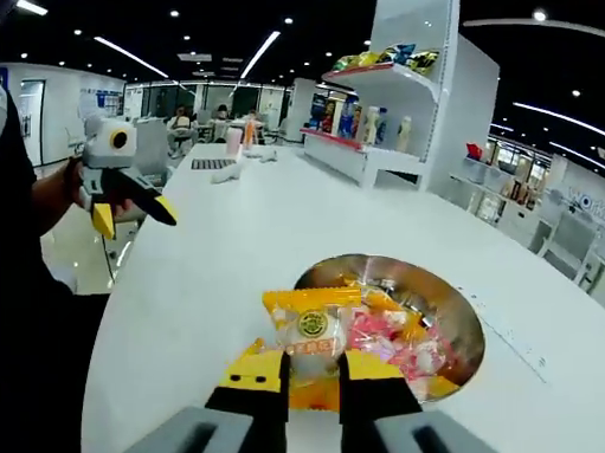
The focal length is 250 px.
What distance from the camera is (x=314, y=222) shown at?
1.977 feet

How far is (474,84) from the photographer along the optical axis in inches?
85.28

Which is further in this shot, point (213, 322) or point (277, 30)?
point (277, 30)

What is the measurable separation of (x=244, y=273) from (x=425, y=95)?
1.098 metres

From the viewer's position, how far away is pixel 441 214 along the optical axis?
0.827 m

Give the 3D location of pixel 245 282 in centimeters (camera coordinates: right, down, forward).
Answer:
(-8.6, 8.4, 36.5)

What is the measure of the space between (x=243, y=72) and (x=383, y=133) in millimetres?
6443

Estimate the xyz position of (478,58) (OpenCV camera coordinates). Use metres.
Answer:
(2.192, -2.180, 2.026)

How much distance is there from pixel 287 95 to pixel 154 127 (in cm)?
580.2

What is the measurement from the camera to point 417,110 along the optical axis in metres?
1.015

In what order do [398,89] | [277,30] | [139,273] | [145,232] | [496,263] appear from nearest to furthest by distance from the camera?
[139,273], [145,232], [496,263], [398,89], [277,30]

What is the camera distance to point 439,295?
0.853 feet

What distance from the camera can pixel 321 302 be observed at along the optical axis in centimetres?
11.9

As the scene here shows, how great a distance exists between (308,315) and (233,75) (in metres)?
7.545

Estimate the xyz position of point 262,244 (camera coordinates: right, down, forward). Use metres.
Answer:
(-0.077, 0.034, 0.474)

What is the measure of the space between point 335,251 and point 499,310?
353 millimetres

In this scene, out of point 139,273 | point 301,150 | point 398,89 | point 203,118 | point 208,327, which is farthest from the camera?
point 203,118

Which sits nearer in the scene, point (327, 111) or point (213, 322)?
point (213, 322)

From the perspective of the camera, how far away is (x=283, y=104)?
6.625 metres

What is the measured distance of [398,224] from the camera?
26.50 inches

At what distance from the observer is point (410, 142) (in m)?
1.088

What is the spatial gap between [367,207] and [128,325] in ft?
2.279

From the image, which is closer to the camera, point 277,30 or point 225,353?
point 225,353
